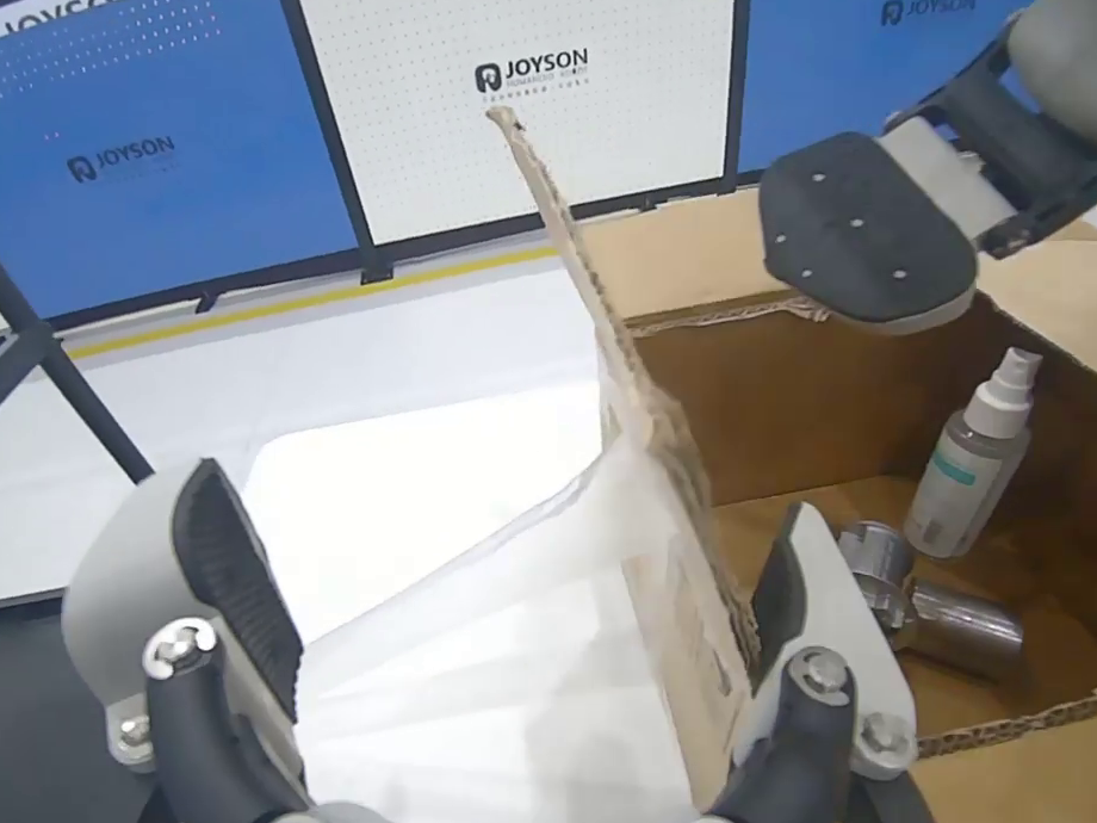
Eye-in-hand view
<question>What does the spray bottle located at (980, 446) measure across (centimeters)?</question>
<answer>The width across the spray bottle located at (980, 446) works out to 3.9 cm.</answer>
